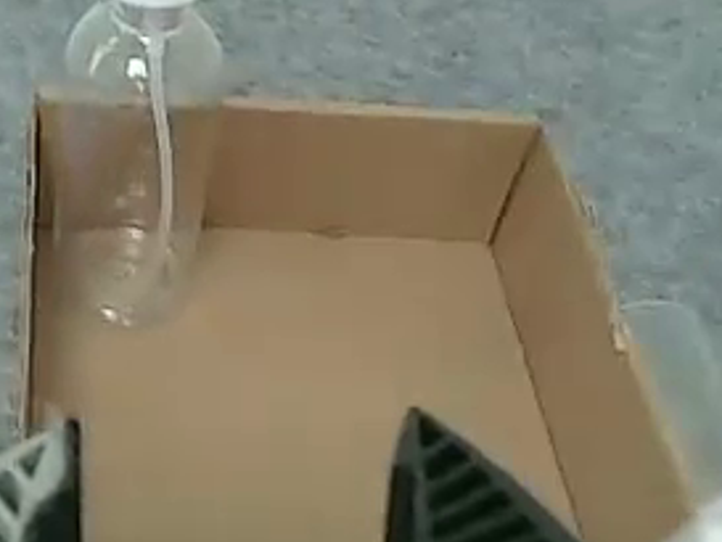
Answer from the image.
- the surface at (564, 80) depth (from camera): 0.48 m
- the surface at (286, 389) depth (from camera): 0.35 m
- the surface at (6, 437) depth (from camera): 0.32 m
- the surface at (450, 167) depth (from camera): 0.38 m
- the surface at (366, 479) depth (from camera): 0.33 m
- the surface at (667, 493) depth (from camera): 0.30 m
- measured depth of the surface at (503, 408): 0.36 m
